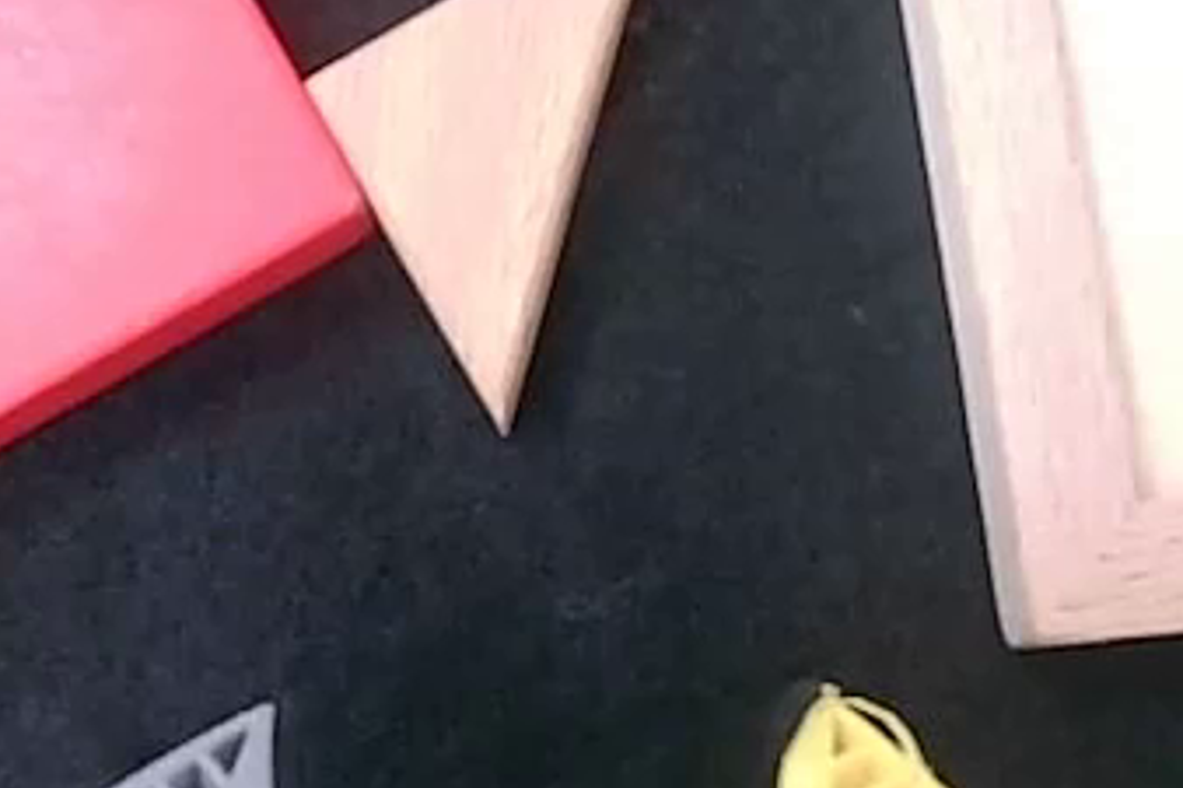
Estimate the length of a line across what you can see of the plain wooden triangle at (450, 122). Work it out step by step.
Real span ≈ 2.5 cm
Edges: (308, 82), (584, 160)
Apparent span = sqrt((584 - 308)^2 + (160 - 82)^2) = 287 px
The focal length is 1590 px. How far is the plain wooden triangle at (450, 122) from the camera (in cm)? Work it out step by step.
Depth = focal length * real span / apparent span = 1590 * 2.5 / 287 = 13.9 cm
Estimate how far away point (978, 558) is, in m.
0.132
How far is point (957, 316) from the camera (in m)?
0.132
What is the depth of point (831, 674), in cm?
13.2
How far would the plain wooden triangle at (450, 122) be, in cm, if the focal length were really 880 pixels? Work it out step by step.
Depth = focal length * real span / apparent span = 880 * 2.5 / 287 = 7.7 cm
